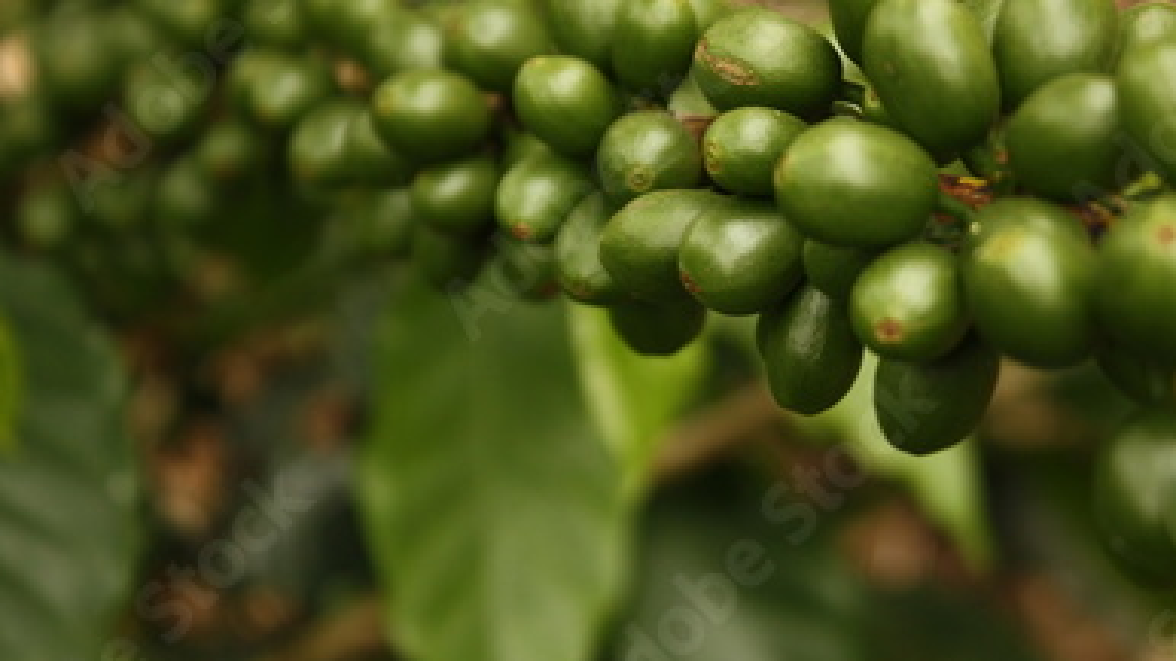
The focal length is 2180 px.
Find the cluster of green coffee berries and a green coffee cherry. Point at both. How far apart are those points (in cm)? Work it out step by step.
Cluster of green coffee berries: at (839, 169), depth: about 19.1 cm
Green coffee cherry: at (1144, 494), depth: about 20.2 cm
Difference in the image plane: about 4.2 cm
Depth difference = 20.2 - 19.1 = 1.1 cm
Total distance = sqrt(difference in the image plane^2 + depth difference^2) = sqrt(4.2^2 + 1.1^2) = 4.3 cm
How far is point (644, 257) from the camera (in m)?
0.20
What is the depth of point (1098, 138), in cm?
19.2
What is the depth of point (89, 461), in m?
0.30
